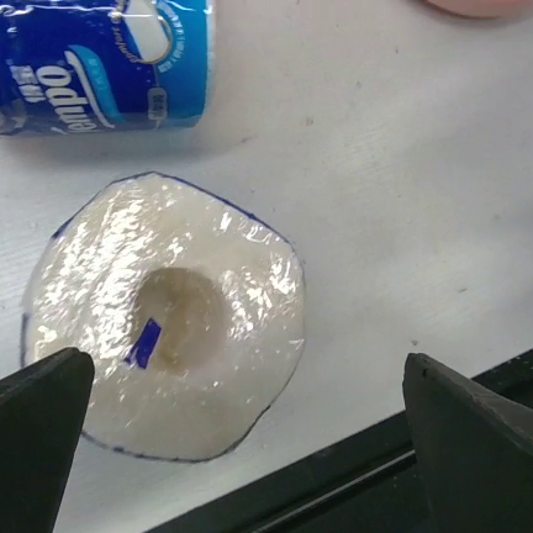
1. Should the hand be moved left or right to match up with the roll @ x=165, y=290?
left
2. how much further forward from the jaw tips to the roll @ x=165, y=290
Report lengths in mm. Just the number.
50
